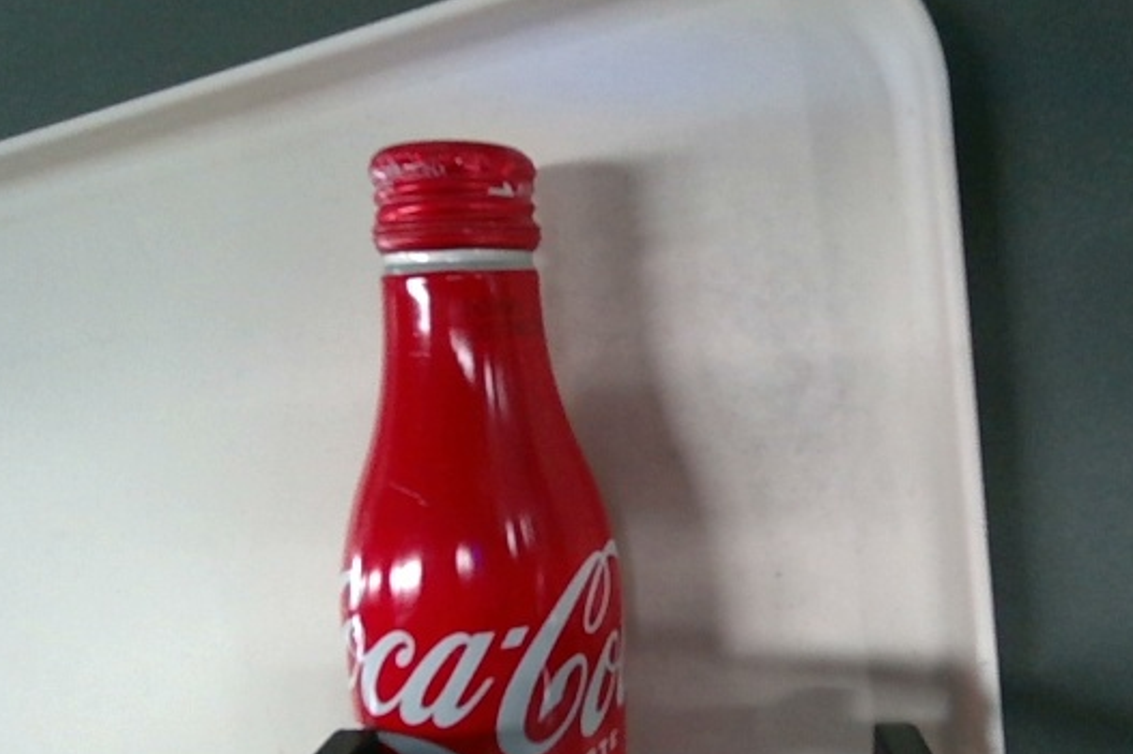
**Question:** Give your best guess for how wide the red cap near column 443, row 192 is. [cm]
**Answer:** 1.8 centimeters

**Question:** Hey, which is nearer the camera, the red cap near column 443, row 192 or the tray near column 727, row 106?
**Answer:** the red cap

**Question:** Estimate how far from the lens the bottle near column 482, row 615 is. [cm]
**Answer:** 13.6 centimeters

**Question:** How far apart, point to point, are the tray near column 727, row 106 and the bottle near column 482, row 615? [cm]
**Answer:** 10.6 centimeters

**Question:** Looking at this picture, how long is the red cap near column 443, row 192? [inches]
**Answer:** 1.0 inches

